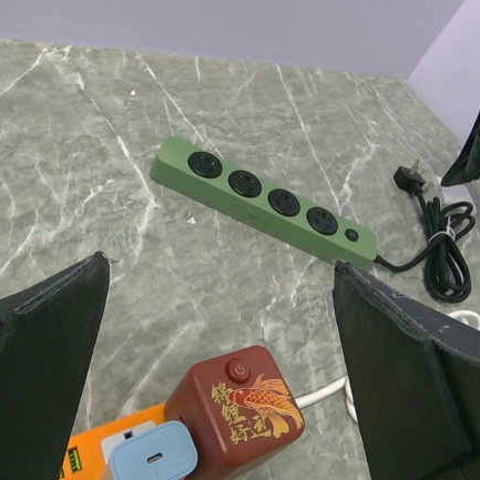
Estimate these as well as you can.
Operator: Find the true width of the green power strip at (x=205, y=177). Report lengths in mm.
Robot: It measures about 53 millimetres.
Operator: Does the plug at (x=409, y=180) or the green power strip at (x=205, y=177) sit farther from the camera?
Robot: The plug, by depth.
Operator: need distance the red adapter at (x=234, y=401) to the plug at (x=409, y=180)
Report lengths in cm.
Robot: Approximately 46.8 centimetres.
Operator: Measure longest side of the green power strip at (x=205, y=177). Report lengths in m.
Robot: 0.245 metres or so.
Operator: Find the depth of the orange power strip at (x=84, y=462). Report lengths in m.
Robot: The camera is 0.242 metres from the orange power strip at (x=84, y=462).
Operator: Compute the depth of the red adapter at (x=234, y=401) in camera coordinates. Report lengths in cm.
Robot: Looks like 23.2 centimetres.
